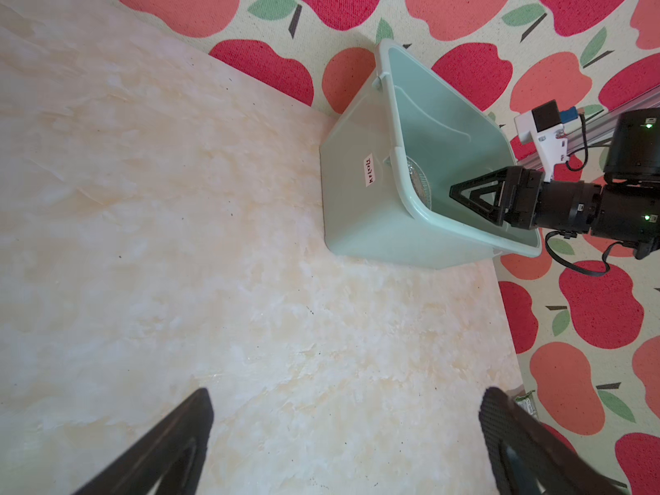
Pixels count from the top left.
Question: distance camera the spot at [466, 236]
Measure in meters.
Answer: Seen from the camera, the spot at [466, 236] lies at a depth of 0.324 meters.

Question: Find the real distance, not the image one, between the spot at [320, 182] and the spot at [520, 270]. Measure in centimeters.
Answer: Going straight from the spot at [320, 182] to the spot at [520, 270] covers 63.9 centimeters.

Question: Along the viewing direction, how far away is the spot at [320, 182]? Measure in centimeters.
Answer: In camera coordinates, the spot at [320, 182] has a depth of 47.7 centimeters.

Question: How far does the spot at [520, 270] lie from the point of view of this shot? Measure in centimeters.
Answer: Relative to the camera, the spot at [520, 270] sits at a depth of 74.8 centimeters.

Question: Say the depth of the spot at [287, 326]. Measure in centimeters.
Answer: The distance from the camera to the spot at [287, 326] is 36.9 centimeters.

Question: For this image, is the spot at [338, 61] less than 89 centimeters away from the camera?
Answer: yes

